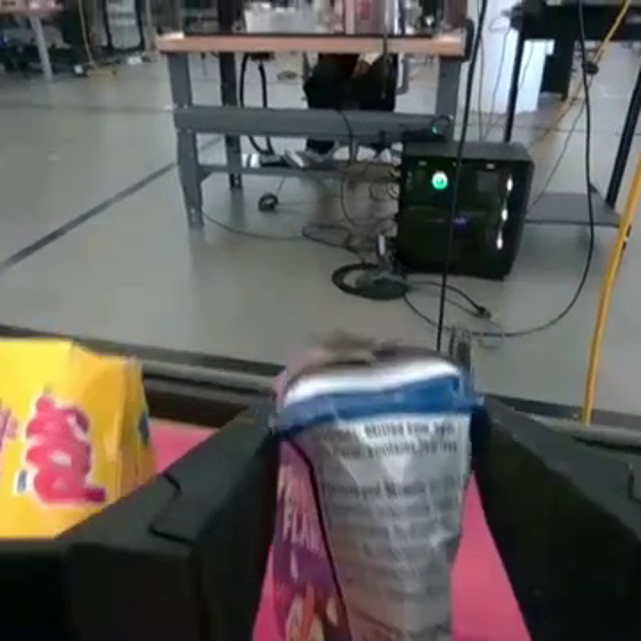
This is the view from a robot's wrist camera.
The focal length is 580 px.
How distant is the yellow box near (38, 444) from the gripper fingertips? Give it in millimetres.
58 millimetres away.
How far sideways must you move the gripper to be aligned with the blue packet near (367, 481)? Give it in millimetres.
From here, 3 millimetres to the left.
